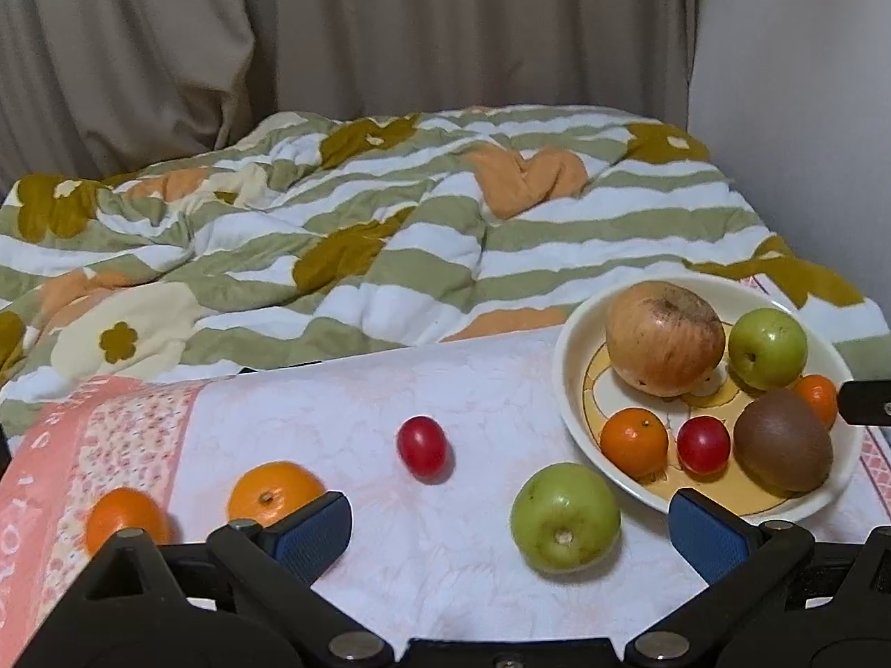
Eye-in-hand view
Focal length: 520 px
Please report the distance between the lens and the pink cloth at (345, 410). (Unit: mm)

around 327 millimeters

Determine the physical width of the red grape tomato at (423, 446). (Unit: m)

around 0.027 meters

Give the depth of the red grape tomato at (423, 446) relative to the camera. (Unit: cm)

around 28.2 centimeters

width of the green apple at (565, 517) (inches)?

around 2.0 inches

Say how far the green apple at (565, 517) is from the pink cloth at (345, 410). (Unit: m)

around 0.170 meters

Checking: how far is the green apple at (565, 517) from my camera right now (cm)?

around 22.9 centimeters

